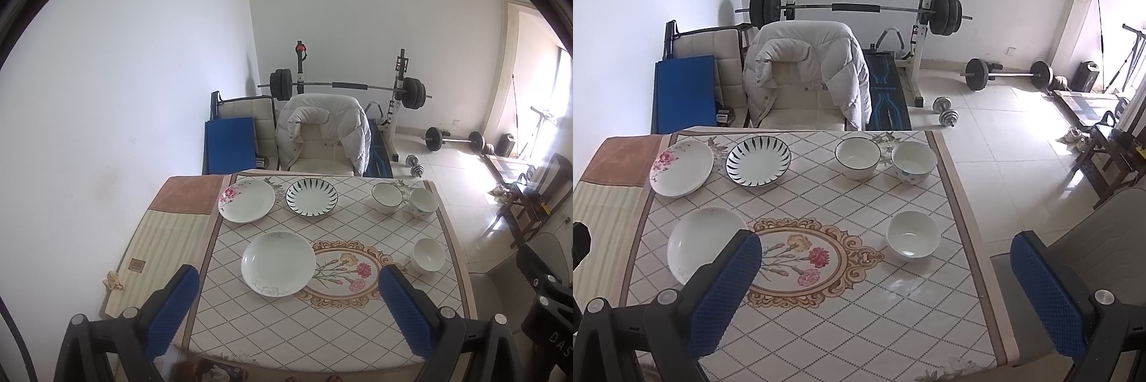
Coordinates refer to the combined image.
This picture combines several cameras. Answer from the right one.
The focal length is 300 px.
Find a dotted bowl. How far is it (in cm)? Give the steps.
Position in the image: (913, 162)
Endpoints: (896, 145), (927, 175)
Size in pixels = √((927 − 896)² + (175 − 145)²) = 43 px
True size ≈ 11.6 cm
Depth = focal length × true size ÷ size in pixels = 300 × 11.6 ÷ 43 = 80.9 cm
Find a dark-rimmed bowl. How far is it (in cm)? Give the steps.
Position in the image: (857, 157)
Endpoints: (839, 165), (879, 148)
Size in pixels = √((879 − 839)² + (165 − 148)²) = 43 px
True size ≈ 11.3 cm
Depth = focal length × true size ÷ size in pixels = 300 × 11.3 ÷ 43 = 78.8 cm
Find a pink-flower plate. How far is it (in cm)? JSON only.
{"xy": [681, 167], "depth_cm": 70.7}
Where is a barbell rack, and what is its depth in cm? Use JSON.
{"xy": [860, 8], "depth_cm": 195.0}
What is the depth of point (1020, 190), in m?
1.760
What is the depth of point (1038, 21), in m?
2.466
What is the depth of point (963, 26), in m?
2.482
